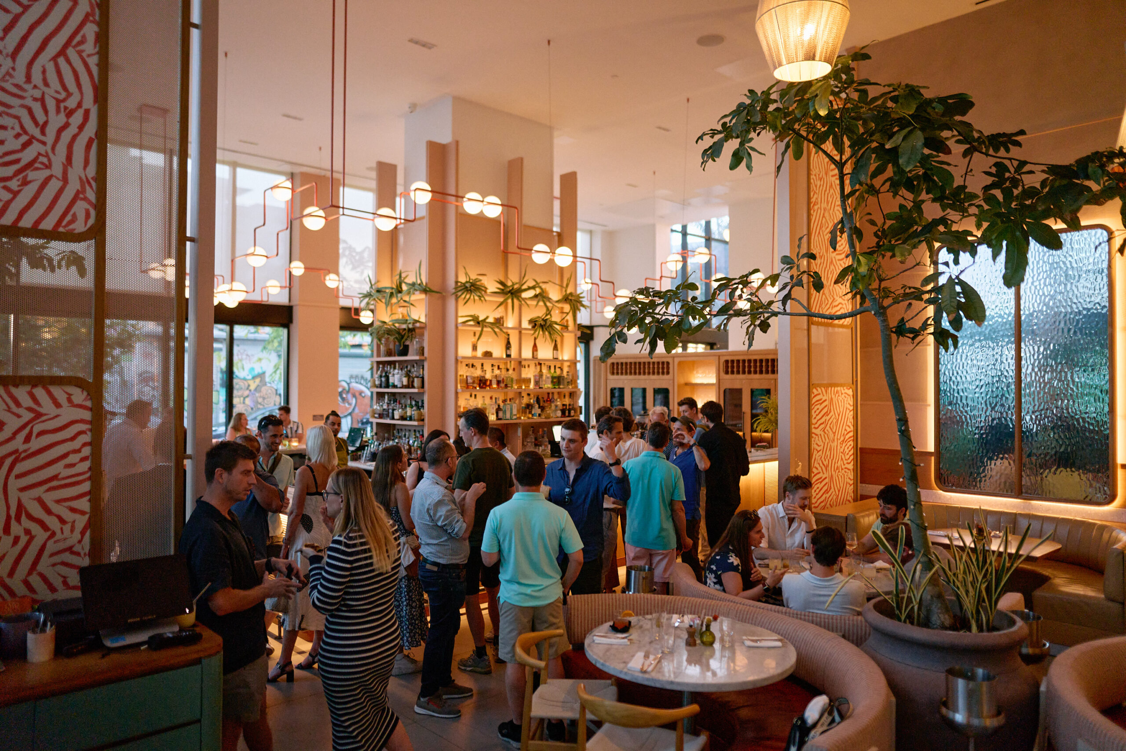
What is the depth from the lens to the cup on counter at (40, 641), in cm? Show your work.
Edges: (39, 628), (39, 663)
Physical size across the view ≈ 11.7 cm
Size in the image = 663 - 628 = 35 px
Focal length ≈ 740 px
Depth = focal length × physical size / size in the image = 740 × 11.7 / 35 = 247.4 cm
